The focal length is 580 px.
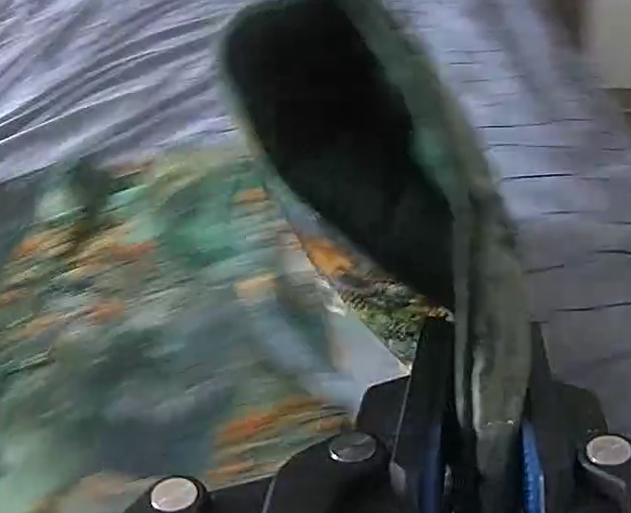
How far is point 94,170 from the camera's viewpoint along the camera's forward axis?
62.4cm

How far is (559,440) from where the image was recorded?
0.080 metres

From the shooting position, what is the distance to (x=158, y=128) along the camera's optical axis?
28.89 inches

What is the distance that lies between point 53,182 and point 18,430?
0.322 meters

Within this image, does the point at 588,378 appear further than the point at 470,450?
Yes

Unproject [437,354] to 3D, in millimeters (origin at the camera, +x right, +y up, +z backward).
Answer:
(22, -18, -105)

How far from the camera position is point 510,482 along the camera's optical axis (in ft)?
0.284

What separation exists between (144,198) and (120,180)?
0.065m

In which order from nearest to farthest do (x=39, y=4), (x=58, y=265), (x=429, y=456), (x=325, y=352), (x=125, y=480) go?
(x=429, y=456) < (x=125, y=480) < (x=325, y=352) < (x=58, y=265) < (x=39, y=4)

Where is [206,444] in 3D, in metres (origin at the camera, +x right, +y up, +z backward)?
(-0.069, -0.111, -0.333)

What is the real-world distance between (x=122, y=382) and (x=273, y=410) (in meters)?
0.114

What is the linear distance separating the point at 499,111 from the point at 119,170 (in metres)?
0.425

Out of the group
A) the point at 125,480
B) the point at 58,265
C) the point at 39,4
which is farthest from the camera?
the point at 39,4

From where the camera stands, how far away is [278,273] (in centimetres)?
43.1

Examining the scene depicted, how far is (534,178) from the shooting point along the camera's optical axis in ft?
1.590

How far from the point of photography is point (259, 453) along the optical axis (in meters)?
0.321

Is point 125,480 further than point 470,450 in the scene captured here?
Yes

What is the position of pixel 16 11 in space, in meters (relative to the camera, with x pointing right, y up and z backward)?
(-0.900, 0.628, -1.404)

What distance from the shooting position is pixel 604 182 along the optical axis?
0.472m

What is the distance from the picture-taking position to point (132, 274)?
470 millimetres

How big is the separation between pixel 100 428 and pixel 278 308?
151 mm

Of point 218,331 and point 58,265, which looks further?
point 58,265

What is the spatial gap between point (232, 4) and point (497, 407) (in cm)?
123.1
